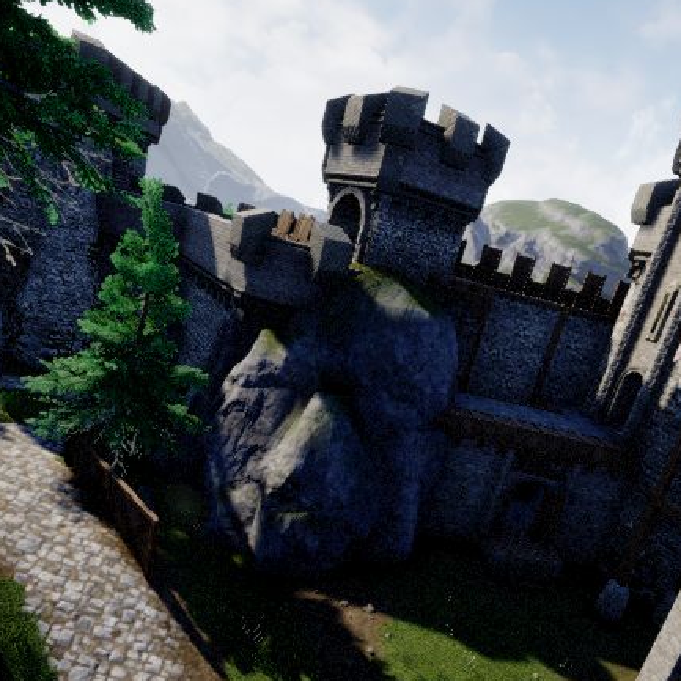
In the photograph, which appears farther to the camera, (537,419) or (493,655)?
(537,419)

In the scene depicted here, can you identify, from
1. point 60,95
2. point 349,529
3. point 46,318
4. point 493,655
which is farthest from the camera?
point 46,318

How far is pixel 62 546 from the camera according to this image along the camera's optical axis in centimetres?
1429

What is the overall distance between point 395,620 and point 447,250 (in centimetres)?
1626

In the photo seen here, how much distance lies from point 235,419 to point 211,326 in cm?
820

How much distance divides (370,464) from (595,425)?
40.3ft

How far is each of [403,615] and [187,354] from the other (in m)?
19.3

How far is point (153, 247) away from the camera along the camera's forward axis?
18.3m

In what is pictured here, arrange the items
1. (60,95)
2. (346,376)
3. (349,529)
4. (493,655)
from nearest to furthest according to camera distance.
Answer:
(60,95), (493,655), (349,529), (346,376)

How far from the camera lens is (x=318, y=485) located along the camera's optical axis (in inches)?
698

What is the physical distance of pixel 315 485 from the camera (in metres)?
17.7

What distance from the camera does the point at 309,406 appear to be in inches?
744

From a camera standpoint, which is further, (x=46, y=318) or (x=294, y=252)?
(x=46, y=318)

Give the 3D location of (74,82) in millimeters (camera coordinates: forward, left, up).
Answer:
(7462, 3616, 3495)

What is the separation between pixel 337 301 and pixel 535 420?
1040 centimetres

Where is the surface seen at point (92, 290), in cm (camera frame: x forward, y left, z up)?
(3058, 1441, 281)

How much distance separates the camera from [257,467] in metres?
18.8

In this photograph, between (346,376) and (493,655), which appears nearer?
(493,655)

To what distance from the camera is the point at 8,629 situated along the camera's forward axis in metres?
11.7

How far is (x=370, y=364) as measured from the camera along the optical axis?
20082 millimetres

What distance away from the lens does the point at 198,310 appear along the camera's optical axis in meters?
28.6

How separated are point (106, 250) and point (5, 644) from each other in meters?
25.2

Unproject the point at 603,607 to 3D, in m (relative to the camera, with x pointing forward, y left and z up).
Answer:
(18.37, -10.32, -10.49)
